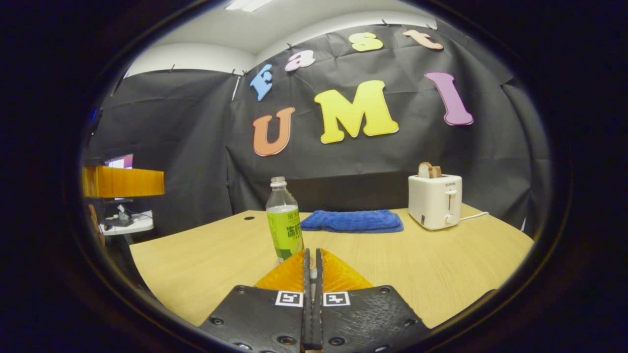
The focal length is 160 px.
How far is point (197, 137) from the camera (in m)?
0.939
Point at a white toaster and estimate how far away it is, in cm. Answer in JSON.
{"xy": [434, 192], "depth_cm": 33.6}
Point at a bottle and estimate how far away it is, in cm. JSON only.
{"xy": [282, 207], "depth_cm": 27.8}
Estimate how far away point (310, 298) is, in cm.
6.7
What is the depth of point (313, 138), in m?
0.774
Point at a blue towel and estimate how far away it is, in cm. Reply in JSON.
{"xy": [380, 221], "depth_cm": 48.0}
